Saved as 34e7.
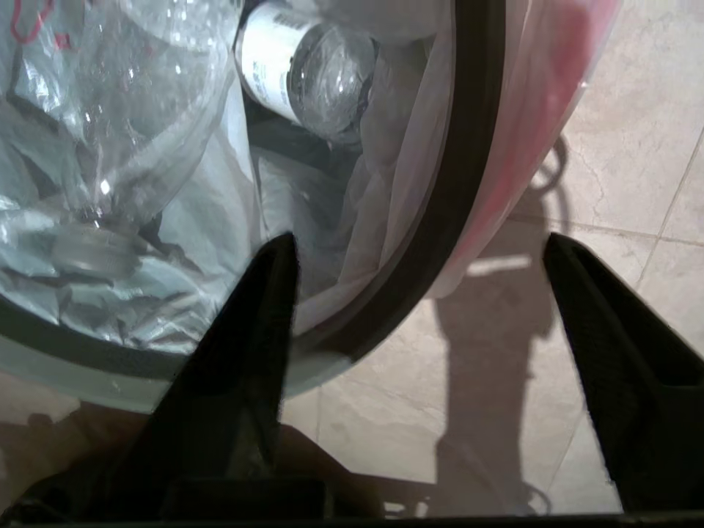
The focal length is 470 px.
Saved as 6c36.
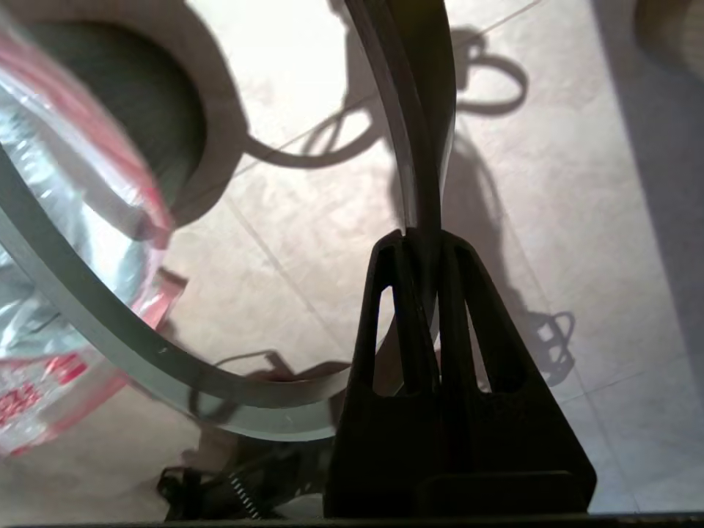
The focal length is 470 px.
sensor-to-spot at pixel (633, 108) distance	22 in.
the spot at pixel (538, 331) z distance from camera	28 in.
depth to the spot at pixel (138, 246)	15 in.
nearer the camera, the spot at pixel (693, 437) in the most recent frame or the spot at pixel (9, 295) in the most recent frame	The spot at pixel (9, 295) in the most recent frame.
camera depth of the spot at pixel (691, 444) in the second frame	34 in.
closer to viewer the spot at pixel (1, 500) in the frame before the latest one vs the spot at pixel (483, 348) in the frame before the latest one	The spot at pixel (483, 348) in the frame before the latest one.
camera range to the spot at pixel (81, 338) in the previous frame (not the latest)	8 in.
